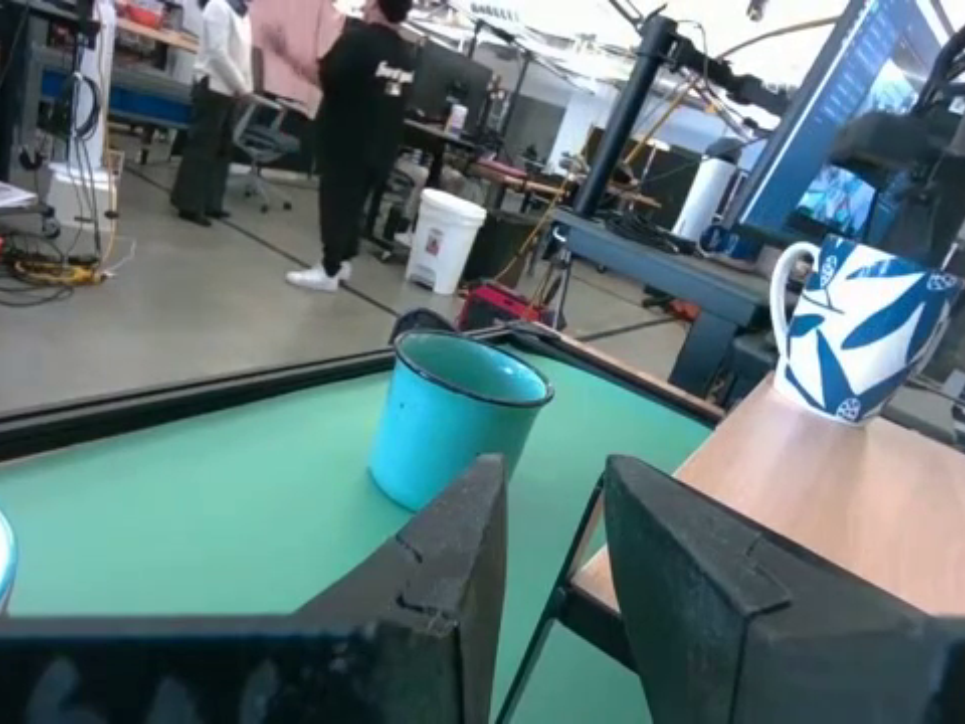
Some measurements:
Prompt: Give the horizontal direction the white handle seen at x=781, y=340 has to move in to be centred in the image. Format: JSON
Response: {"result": "left"}

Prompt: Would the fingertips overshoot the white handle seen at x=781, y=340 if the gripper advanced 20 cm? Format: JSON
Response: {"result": false}

